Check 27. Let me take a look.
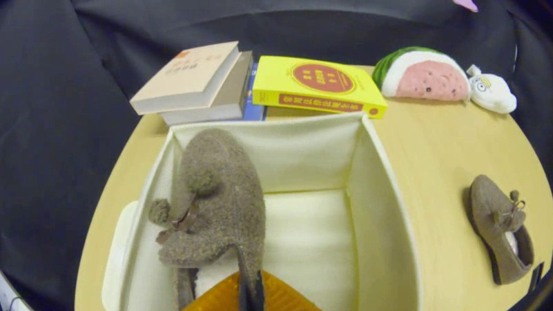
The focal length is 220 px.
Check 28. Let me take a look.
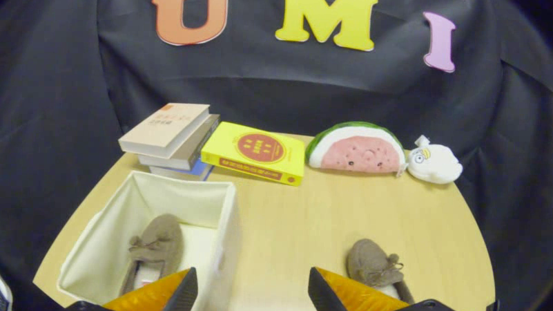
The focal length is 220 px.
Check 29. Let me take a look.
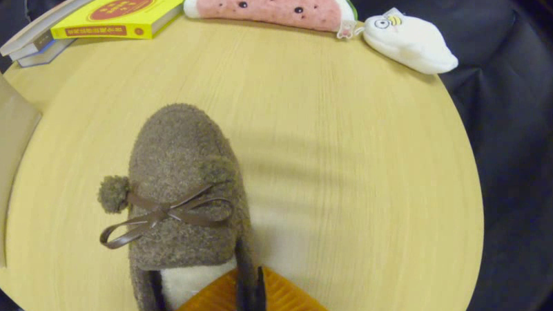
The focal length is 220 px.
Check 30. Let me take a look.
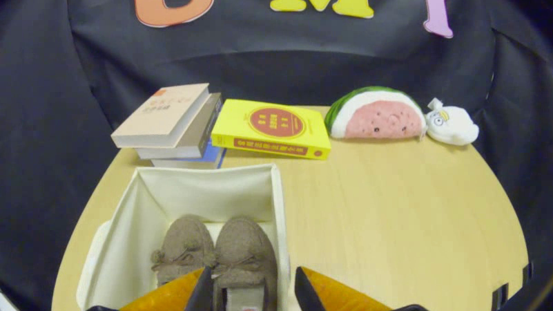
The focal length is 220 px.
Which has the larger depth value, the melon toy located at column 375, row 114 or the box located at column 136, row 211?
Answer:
The melon toy.
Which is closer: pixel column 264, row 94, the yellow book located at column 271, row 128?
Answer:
The yellow book located at column 271, row 128.
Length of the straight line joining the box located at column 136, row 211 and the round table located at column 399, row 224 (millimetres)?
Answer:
Approximately 441mm.
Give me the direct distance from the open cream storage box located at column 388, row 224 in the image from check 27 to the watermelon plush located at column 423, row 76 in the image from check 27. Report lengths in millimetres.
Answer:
Approximately 466mm.
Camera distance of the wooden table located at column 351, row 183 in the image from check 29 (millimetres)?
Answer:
Approximately 218mm.
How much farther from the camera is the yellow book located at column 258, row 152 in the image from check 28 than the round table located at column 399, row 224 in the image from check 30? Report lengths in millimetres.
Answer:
228mm.
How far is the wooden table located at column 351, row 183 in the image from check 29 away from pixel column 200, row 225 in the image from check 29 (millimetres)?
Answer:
Approximately 161mm.
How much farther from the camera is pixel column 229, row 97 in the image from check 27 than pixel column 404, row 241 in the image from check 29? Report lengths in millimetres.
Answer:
181mm.
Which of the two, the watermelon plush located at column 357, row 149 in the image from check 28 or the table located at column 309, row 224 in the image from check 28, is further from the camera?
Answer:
The watermelon plush.
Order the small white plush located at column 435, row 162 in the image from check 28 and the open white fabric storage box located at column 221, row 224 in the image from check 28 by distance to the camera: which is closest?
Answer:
The open white fabric storage box.
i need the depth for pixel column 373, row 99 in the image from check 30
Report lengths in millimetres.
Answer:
Approximately 519mm.
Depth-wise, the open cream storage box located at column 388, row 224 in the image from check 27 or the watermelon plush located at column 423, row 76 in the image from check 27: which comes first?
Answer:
The open cream storage box.
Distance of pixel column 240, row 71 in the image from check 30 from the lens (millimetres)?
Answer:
Approximately 741mm.
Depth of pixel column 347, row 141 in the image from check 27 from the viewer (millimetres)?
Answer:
Approximately 207mm.
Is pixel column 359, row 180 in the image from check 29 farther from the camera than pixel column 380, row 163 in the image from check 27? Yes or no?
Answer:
Yes.
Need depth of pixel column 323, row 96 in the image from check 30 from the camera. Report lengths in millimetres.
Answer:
Approximately 815mm.
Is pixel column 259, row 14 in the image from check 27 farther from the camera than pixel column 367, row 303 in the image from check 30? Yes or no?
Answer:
Yes.
